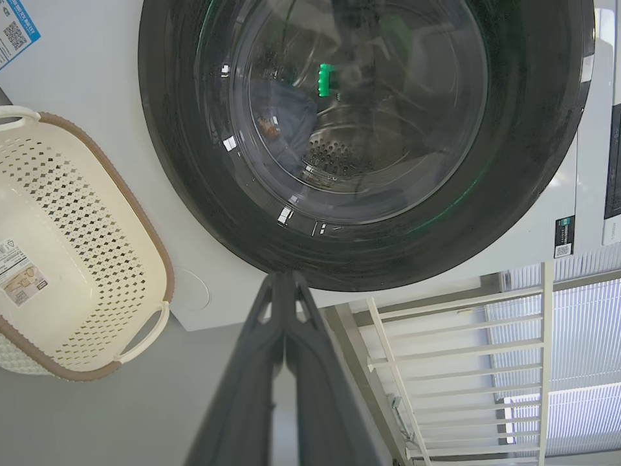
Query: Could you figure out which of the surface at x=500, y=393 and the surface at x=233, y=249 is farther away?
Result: the surface at x=500, y=393
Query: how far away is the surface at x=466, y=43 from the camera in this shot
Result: 0.32 meters
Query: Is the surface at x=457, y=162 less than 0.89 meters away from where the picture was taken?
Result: yes
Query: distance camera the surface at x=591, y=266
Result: 1.31 meters
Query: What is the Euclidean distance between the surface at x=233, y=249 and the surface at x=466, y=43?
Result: 0.36 meters
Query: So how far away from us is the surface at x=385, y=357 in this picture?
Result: 1.66 meters
